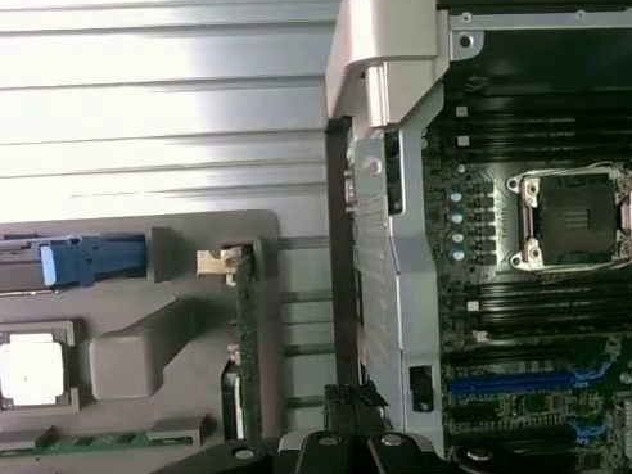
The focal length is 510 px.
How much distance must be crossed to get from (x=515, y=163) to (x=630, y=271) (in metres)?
0.12

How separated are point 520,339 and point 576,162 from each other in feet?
0.44

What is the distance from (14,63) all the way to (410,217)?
1.051ft

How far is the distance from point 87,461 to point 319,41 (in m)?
0.35

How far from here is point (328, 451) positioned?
10.0 cm

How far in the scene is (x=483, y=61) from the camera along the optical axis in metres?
0.27

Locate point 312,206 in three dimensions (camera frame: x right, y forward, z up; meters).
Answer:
(-0.002, 0.377, 0.023)

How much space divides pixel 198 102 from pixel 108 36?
80 millimetres

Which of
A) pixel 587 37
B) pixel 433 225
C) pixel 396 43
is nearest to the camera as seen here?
pixel 396 43

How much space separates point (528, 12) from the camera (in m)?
0.21

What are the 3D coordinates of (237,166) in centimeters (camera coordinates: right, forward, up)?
(-5.8, 37.5, 5.2)

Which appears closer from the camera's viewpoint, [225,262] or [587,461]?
[225,262]

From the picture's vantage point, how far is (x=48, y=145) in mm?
373

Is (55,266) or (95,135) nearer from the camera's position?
(55,266)

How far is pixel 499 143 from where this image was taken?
0.36 meters

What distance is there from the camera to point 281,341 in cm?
37.4

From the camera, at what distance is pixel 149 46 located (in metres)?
0.37

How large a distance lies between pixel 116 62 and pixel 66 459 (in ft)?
0.95

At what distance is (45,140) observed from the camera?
371mm

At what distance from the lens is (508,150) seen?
1.182 feet

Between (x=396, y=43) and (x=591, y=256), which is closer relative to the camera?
(x=396, y=43)

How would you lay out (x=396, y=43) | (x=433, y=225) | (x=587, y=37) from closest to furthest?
(x=396, y=43)
(x=587, y=37)
(x=433, y=225)

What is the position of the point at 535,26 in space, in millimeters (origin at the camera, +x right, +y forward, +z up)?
(93, 211, 89)
